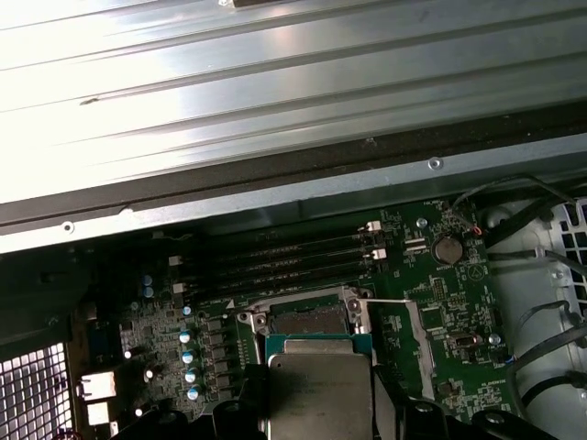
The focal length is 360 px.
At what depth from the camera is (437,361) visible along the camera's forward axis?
26.7 centimetres

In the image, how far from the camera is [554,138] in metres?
0.131

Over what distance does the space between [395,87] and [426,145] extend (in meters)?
0.206

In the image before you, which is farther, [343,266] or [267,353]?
[343,266]

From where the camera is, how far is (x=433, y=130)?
0.132 meters

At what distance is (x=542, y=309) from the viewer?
28.3 cm

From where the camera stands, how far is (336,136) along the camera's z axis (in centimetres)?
31.1

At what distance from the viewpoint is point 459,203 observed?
0.276 metres

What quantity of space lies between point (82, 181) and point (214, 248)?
13.9cm

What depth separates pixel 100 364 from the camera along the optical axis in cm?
26.4

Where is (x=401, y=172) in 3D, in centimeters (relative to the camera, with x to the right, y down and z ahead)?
(3.9, -1.9, 13.2)

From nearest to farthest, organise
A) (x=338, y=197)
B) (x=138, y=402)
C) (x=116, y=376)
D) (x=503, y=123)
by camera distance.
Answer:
(x=503, y=123)
(x=338, y=197)
(x=116, y=376)
(x=138, y=402)

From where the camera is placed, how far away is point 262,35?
1.050 ft

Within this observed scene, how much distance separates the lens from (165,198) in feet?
0.441

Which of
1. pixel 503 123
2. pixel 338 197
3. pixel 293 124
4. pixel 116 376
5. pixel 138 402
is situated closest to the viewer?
pixel 503 123

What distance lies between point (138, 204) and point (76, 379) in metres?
0.183

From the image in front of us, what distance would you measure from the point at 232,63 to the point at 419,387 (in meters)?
0.305

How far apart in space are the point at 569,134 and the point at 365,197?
118mm

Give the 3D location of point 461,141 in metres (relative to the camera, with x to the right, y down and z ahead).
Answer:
(0.061, -0.030, 0.131)

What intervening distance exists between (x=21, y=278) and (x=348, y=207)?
0.644 feet

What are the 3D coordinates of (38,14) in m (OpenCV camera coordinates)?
(-0.235, -0.194, 0.331)

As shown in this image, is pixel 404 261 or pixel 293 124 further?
pixel 293 124
